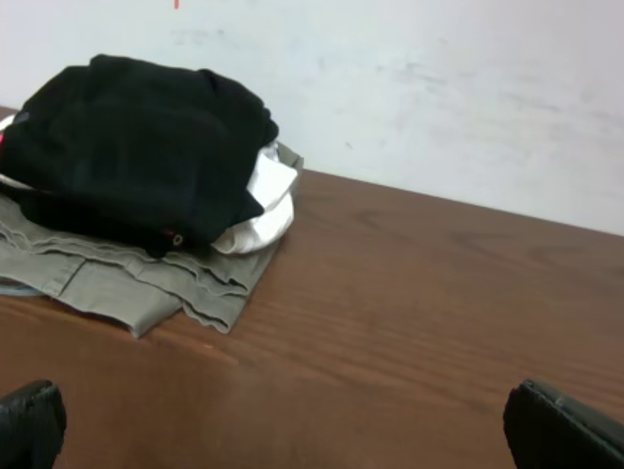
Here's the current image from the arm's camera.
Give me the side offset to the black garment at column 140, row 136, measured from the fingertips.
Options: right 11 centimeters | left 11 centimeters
left 11 centimeters
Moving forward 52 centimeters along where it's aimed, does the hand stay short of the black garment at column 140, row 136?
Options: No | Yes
No
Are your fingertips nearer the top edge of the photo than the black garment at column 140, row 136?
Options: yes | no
no
